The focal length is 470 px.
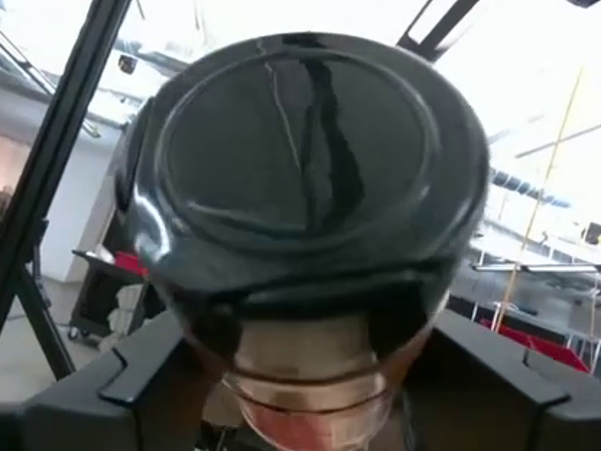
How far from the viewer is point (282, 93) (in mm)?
69

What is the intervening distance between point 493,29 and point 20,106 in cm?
453.2

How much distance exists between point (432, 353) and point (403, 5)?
3.346 meters

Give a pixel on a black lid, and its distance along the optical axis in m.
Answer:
(304, 156), 0.066 m

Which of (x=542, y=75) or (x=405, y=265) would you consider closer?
(x=405, y=265)

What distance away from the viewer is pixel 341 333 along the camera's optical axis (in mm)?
62

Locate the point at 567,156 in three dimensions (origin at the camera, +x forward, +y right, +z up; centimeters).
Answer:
(398.8, 215.1, 55.7)

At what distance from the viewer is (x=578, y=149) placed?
3896mm

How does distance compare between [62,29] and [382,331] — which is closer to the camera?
[382,331]

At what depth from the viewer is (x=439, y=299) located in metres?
0.064

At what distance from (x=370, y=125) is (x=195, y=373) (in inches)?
2.09

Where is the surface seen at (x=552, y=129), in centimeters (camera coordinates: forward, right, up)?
(383.0, 195.8, 75.0)

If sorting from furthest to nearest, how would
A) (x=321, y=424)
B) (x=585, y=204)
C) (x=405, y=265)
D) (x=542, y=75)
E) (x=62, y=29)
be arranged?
1. (x=585, y=204)
2. (x=62, y=29)
3. (x=542, y=75)
4. (x=321, y=424)
5. (x=405, y=265)

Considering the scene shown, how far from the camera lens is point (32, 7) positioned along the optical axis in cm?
374.9

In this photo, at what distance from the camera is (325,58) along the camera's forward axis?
0.072 metres

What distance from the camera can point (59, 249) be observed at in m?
4.628

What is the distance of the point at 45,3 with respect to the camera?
367.3 centimetres

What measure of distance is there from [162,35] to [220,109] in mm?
4131
